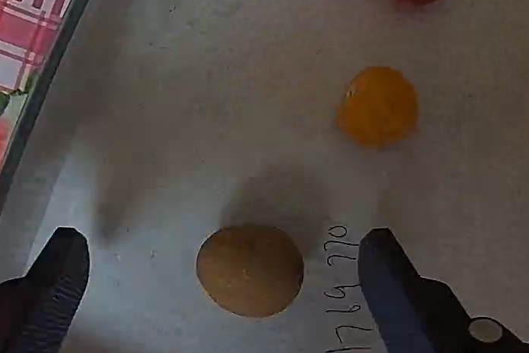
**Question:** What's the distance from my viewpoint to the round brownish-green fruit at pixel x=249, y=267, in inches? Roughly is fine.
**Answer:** roughly 4 inches

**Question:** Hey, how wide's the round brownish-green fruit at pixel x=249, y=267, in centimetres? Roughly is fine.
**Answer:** roughly 3 centimetres

